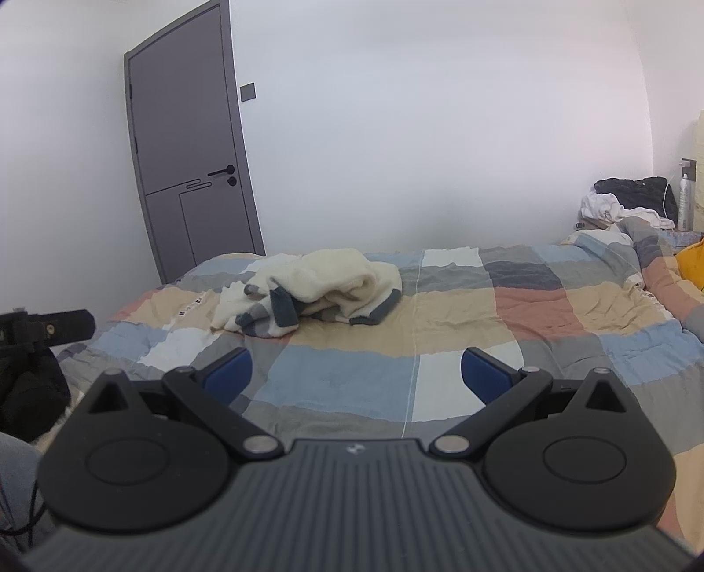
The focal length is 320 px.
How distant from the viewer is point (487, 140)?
1249mm

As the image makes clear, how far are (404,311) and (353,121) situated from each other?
1.034 meters

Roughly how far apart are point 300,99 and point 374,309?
119.2cm

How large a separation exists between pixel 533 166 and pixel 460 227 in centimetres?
44.6

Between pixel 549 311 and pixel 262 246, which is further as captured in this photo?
pixel 262 246

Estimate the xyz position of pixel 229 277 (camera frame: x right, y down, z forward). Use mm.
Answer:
(-458, 17, 1093)

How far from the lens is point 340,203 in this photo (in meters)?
1.541

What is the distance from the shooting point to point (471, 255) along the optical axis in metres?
0.922

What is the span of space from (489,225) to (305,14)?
1.338m

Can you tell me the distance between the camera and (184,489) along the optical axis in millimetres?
40

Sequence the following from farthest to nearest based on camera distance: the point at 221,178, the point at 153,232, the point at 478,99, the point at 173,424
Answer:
the point at 153,232, the point at 221,178, the point at 478,99, the point at 173,424

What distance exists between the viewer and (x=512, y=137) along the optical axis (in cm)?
121.1

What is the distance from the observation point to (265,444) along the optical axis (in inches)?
2.22

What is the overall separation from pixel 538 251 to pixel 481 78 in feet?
2.685

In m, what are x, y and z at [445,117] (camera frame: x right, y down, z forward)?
(0.366, -0.668, 1.260)

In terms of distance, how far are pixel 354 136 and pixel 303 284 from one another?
0.987 meters

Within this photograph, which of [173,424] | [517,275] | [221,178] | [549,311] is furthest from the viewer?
[221,178]

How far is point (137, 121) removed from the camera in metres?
1.664

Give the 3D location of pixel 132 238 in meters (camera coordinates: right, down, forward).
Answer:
(-1.554, -0.235, 1.847)

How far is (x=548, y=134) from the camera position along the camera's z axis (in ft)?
3.794

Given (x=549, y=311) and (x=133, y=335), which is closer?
(x=549, y=311)

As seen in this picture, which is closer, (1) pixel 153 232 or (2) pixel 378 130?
(2) pixel 378 130

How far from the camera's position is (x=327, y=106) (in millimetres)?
1369
